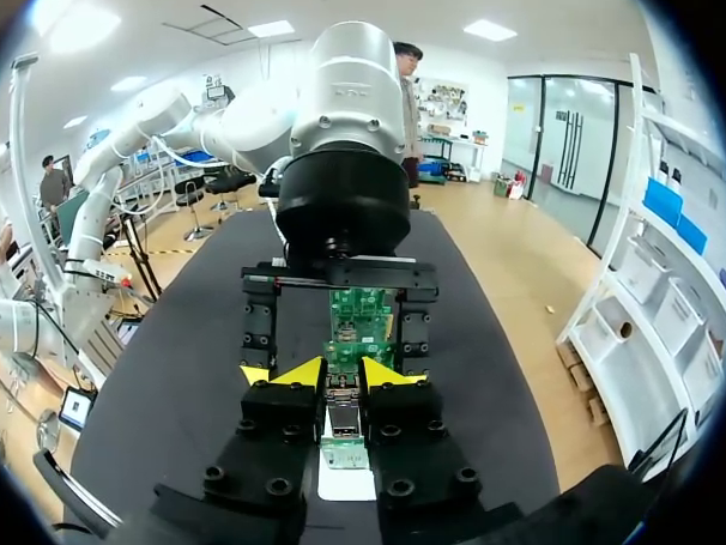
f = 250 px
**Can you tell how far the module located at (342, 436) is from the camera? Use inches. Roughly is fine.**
Around 5 inches.

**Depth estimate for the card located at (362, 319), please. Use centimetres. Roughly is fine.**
Around 28 centimetres.

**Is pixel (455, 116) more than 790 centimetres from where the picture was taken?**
No.

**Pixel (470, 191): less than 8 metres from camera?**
Yes.

